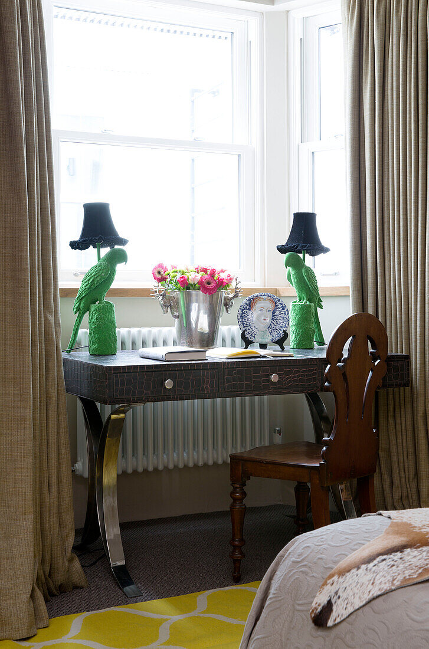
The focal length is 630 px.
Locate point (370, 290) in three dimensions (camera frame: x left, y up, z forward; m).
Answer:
(-0.65, 0.14, 2.63)

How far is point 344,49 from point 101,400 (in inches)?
73.8

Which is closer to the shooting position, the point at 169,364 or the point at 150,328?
the point at 169,364

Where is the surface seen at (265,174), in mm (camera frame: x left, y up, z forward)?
(-247, 723, 3049)

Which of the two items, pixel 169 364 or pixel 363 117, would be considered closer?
pixel 169 364

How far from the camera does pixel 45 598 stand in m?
2.02

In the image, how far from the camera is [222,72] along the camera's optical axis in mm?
3070

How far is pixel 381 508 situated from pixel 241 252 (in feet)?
4.35

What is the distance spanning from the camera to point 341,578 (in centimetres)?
93

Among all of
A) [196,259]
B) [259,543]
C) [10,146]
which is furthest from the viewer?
[196,259]

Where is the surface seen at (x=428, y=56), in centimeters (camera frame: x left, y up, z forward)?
(-83, 105, 247)

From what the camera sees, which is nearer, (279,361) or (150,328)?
(279,361)

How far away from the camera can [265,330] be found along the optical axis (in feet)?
8.29

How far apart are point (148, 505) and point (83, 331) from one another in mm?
850

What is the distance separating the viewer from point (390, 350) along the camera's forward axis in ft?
8.52

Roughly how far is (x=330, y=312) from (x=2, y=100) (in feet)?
5.61

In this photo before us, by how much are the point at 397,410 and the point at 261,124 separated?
4.90 feet

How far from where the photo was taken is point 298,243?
8.53ft

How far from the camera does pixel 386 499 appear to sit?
2.58 m

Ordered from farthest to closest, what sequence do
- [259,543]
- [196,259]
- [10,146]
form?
[196,259] > [259,543] > [10,146]

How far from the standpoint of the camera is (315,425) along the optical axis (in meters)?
2.65

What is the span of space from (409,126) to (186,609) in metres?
1.95

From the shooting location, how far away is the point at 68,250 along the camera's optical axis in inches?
109
